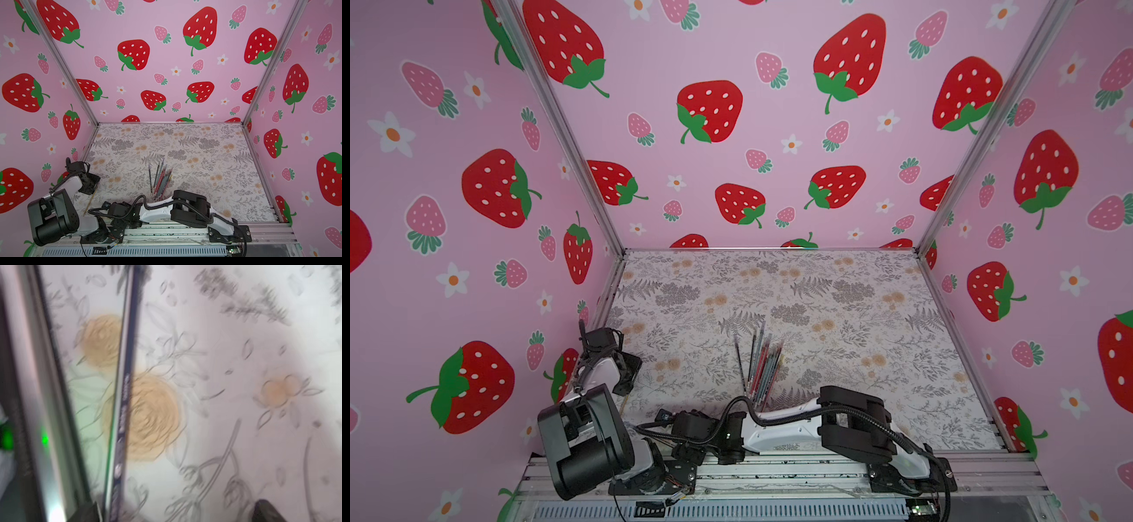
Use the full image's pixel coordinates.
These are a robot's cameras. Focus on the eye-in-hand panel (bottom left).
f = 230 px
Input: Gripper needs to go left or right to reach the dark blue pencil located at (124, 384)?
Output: Hmm, left.
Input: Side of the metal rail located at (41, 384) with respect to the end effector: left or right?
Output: Left.
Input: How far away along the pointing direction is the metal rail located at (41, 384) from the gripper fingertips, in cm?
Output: I'd say 3.9 cm.
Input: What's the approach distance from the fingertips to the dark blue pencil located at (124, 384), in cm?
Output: About 3.7 cm.
